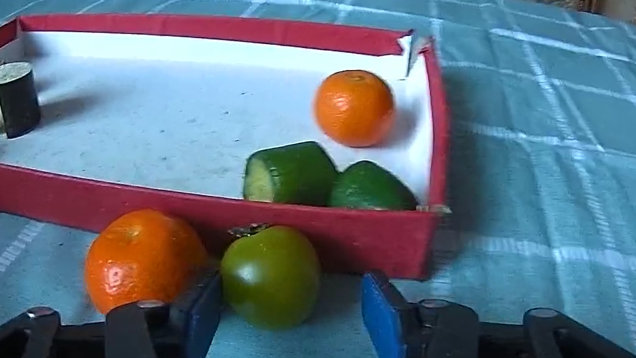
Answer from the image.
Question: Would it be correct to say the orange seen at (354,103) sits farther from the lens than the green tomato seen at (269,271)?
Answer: Yes

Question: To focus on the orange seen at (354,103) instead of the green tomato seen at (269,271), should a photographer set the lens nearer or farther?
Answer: Farther

